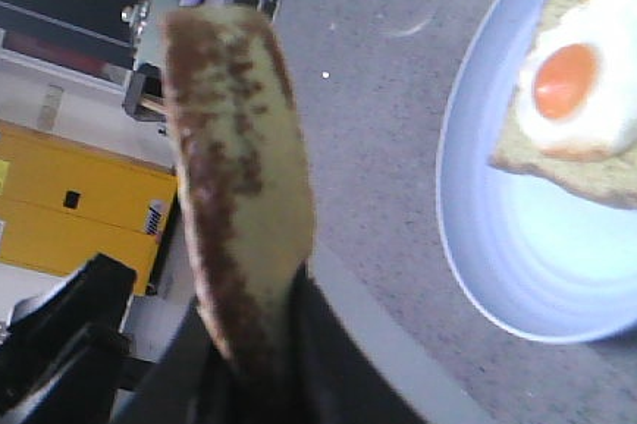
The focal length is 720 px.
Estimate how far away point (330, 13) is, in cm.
82.9
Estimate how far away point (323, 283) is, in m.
0.641
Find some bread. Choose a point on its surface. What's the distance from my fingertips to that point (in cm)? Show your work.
Where the fingertips would meet: at (263, 345), depth: about 11.7 cm
Bread: at (247, 204), depth: about 9.6 cm
Ahead = object depth - fingertip depth = 9.6 - 11.7 = -2.1 cm
Right of the fingertips: about -0.3 cm
Down from the fingertips: about -2.4 cm
Straight-line distance = sqrt(ahead^2 + right^2 + down^2) = sqrt((-2.1)^2 + (-0.3)^2 + (-2.4)^2) = 3.2 cm
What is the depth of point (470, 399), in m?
0.409
